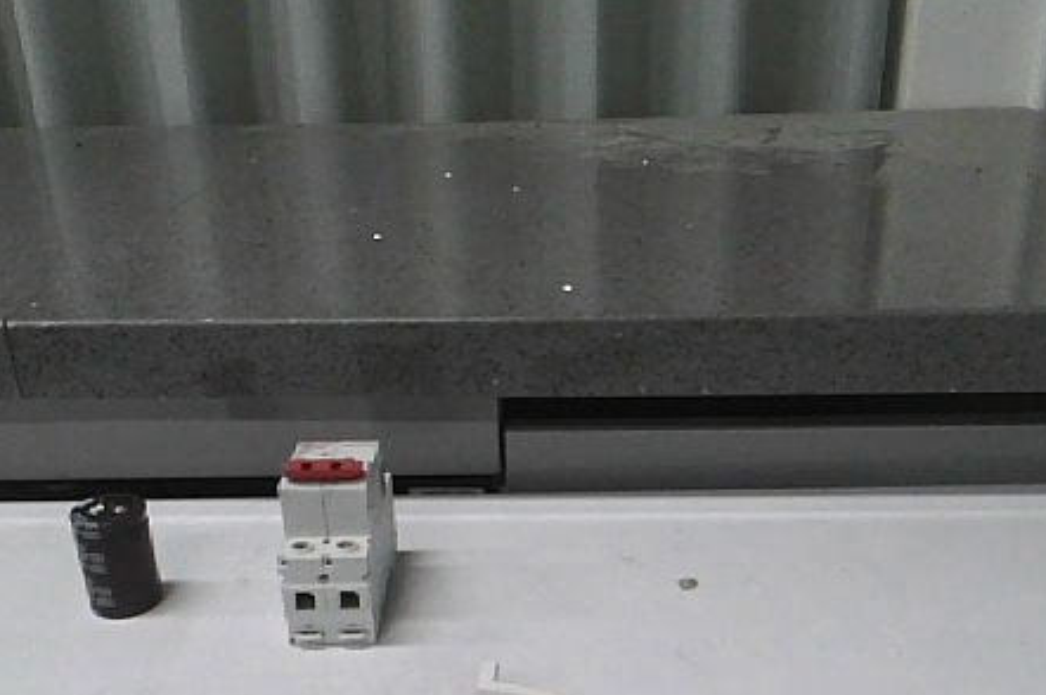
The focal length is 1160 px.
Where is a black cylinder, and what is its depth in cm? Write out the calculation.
Position in the image: (114, 547)
Opposite edges: (104, 494), (128, 615)
Size in the image = sqrt((128 - 104)**2 + (615 - 494)**2) = 123 px
Real size ~ 5.2 cm
Depth = focal length * real size / size in the image = 1160 * 5.2 / 123 = 49.0 cm
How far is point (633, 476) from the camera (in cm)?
59.6
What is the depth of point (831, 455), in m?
0.585
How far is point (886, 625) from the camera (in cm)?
47.5
